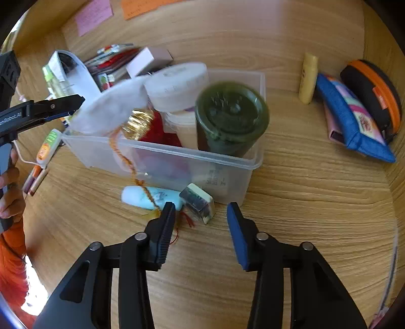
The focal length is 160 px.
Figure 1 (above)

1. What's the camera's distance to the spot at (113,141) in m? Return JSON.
{"answer_m": 0.119}
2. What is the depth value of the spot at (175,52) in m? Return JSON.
{"answer_m": 0.271}
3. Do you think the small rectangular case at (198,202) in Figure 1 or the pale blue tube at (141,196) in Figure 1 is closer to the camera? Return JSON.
{"answer": "small rectangular case"}
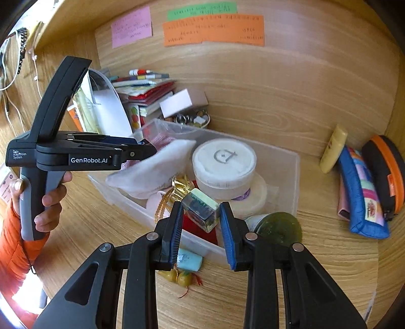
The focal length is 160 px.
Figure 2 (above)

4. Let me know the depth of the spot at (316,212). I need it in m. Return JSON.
{"answer_m": 0.198}
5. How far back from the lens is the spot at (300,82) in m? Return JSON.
{"answer_m": 0.213}
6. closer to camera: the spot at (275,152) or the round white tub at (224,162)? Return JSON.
{"answer": "round white tub at (224,162)"}
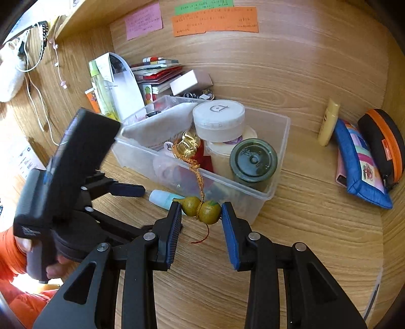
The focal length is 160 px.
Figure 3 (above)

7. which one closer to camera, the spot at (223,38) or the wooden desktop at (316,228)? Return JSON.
{"answer": "wooden desktop at (316,228)"}
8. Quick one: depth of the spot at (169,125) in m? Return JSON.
{"answer_m": 0.208}
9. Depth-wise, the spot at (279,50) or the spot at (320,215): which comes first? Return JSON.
{"answer": "spot at (320,215)"}
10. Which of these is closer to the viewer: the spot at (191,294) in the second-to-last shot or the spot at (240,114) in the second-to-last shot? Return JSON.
{"answer": "spot at (191,294) in the second-to-last shot"}
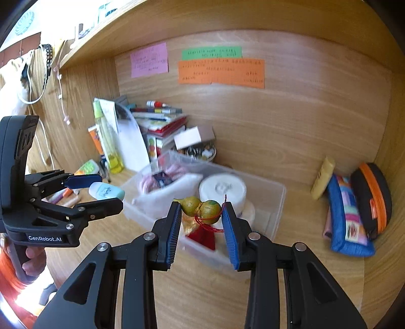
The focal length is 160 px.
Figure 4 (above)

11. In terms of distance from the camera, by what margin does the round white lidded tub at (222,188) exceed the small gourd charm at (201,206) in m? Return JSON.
{"answer_m": 0.090}
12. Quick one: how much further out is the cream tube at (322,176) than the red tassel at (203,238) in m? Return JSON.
{"answer_m": 0.036}
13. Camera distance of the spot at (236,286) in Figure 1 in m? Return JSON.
{"answer_m": 0.101}
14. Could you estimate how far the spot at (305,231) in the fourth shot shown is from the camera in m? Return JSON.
{"answer_m": 0.233}
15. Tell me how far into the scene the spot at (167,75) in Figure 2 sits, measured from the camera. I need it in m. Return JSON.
{"answer_m": 0.310}
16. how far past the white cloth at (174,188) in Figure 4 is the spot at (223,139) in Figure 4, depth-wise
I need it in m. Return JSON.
{"answer_m": 0.166}
